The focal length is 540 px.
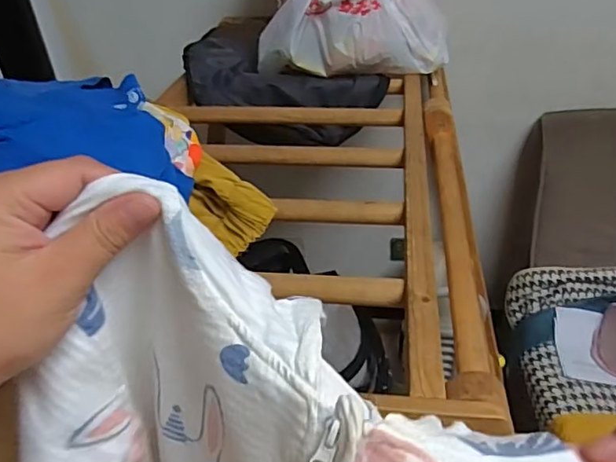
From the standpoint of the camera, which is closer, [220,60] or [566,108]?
[220,60]

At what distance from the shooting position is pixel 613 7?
143.0 centimetres

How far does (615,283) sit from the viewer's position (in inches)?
56.96

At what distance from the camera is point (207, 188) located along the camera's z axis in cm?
62.9

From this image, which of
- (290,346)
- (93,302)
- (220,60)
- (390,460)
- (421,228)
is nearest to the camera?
(390,460)

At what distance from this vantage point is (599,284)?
1.452m

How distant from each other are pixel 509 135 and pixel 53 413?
1631 mm

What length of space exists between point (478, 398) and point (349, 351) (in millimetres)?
444

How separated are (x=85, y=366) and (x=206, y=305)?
70 mm

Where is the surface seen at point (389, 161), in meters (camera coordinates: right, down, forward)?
(0.116, -0.099, 0.764)

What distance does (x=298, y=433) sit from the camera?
21.2cm

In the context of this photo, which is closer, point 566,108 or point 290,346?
point 290,346

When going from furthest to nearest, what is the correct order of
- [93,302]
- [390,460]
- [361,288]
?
1. [361,288]
2. [93,302]
3. [390,460]

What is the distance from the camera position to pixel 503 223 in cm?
172.0

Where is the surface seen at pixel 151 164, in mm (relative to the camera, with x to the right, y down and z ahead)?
(-162, -69, 572)

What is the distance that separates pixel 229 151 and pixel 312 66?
11.69 inches

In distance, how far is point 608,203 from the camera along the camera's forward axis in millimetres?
1444

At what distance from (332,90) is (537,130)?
768 mm

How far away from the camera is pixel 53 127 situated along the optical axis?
21.80 inches

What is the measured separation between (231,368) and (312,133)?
82.7cm

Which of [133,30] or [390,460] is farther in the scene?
[133,30]

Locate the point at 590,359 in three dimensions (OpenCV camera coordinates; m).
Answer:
(0.715, 0.324, 1.343)

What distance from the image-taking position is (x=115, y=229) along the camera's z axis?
0.228m
